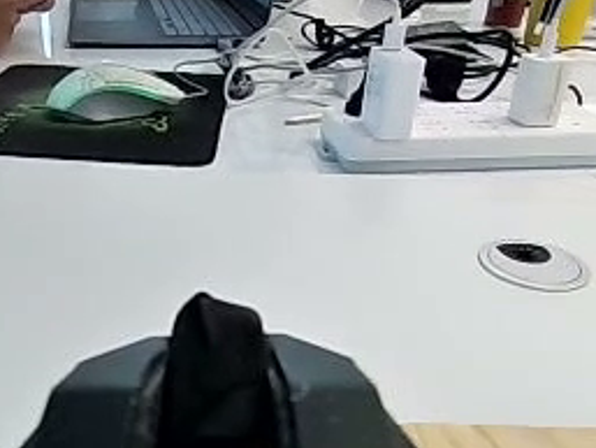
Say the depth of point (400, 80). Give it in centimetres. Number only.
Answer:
52.4
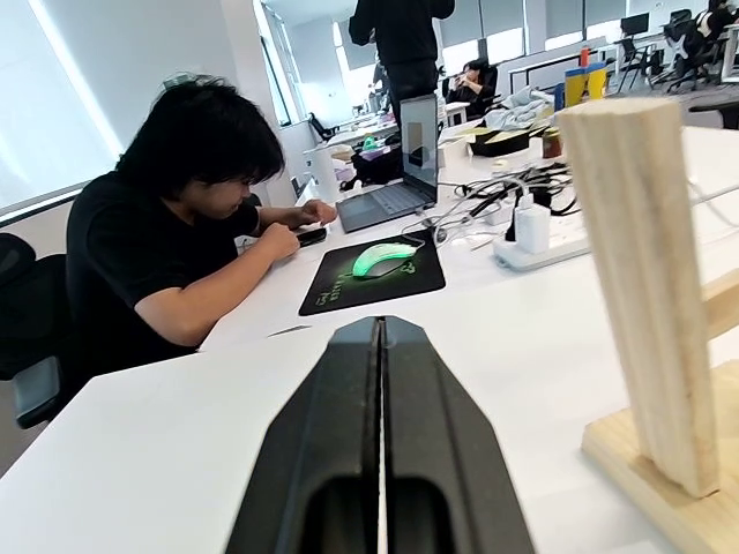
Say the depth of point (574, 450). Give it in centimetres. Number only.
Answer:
26.3
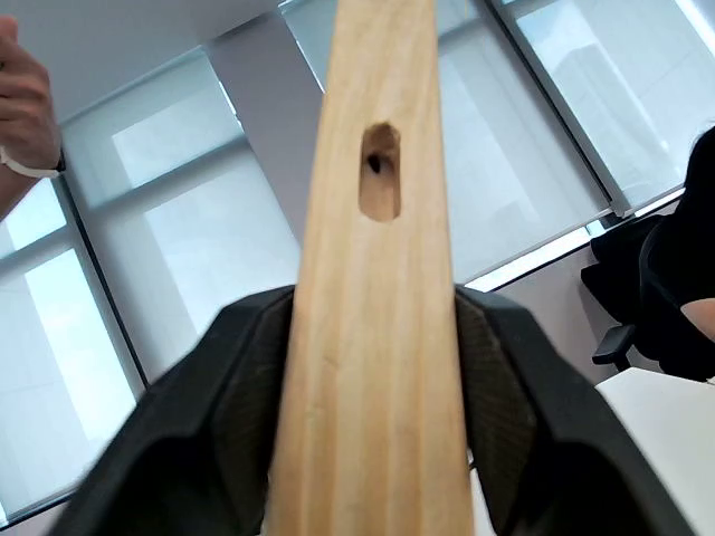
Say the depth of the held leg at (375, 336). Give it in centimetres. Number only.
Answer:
7.2
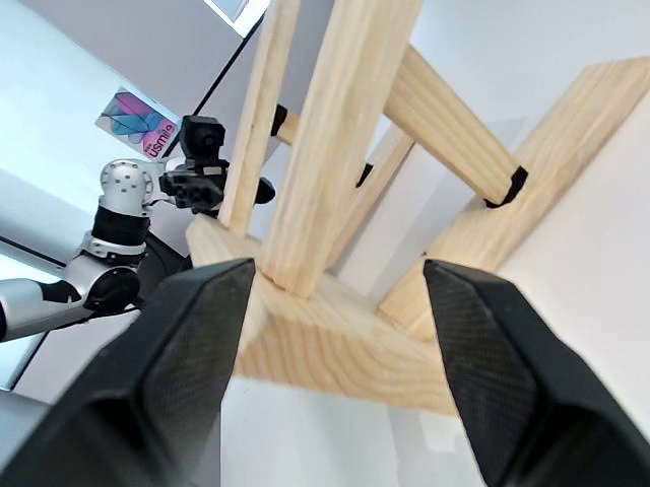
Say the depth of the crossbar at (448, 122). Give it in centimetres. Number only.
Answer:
15.4
